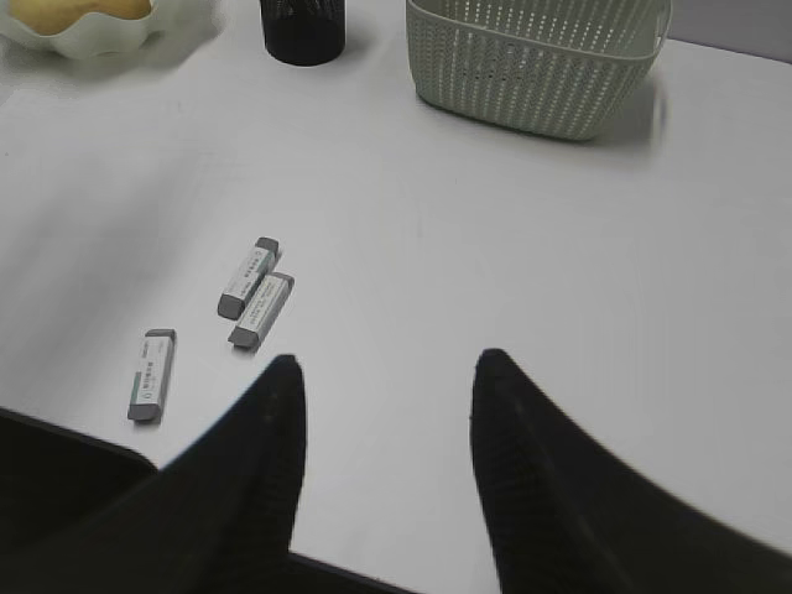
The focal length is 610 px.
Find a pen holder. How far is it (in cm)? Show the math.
Pixel: (300, 27)
Endpoints: (264, 33), (344, 33)
Size in pixels = 344 - 264 = 80 px
True size ≈ 7.1 cm
Distance = focal length * true size / size in pixels = 610 * 7.1 / 80 = 54.1 cm
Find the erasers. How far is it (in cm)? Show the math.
Pixel: (249, 276)
Endpoints: (223, 317), (273, 240)
Size in pixels = sqrt((273 - 223)^2 + (317 - 240)^2) = 92 px
True size ≈ 6.2 cm
Distance = focal length * true size / size in pixels = 610 * 6.2 / 92 = 41.1 cm
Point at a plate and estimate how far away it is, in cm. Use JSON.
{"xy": [87, 37], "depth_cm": 50.1}
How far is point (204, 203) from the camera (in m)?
0.434
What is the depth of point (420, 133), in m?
0.493
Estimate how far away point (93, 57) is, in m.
0.530
